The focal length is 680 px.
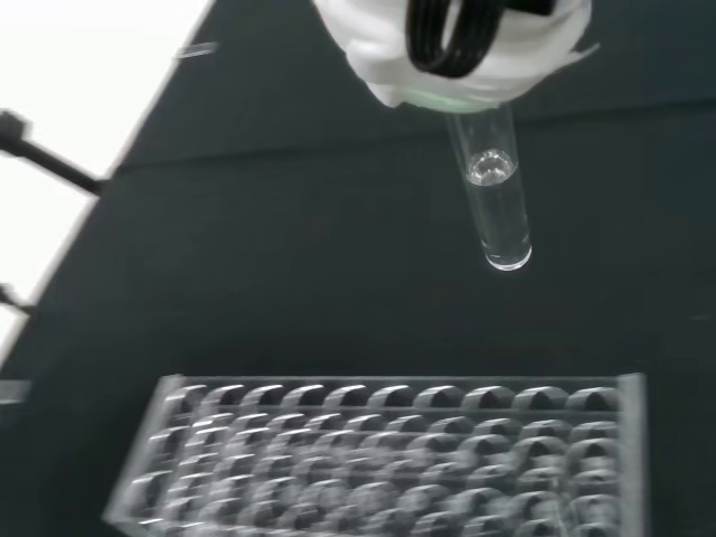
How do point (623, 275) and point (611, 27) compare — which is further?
point (611, 27)

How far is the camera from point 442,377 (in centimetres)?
42.0

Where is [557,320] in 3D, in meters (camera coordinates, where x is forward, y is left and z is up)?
(0.425, -0.122, -0.032)

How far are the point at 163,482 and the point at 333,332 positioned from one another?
14.2 centimetres

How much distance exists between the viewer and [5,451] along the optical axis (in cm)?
47.8

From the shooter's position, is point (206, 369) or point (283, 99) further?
point (283, 99)

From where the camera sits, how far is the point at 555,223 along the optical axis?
0.474 meters

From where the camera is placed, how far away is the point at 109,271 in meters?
0.573

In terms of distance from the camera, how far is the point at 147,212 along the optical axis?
0.612m

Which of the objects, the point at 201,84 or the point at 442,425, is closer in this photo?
the point at 442,425

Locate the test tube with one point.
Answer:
(496, 197)

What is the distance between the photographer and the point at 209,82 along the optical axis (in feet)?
2.374

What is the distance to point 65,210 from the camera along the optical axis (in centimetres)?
70.3

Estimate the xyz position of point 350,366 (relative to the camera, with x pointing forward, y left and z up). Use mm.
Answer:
(445, 7, -63)

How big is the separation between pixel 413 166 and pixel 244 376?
0.217 meters

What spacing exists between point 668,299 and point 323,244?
0.242 m

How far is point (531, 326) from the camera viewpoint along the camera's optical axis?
0.427 m

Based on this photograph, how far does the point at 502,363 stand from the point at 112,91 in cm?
60.9
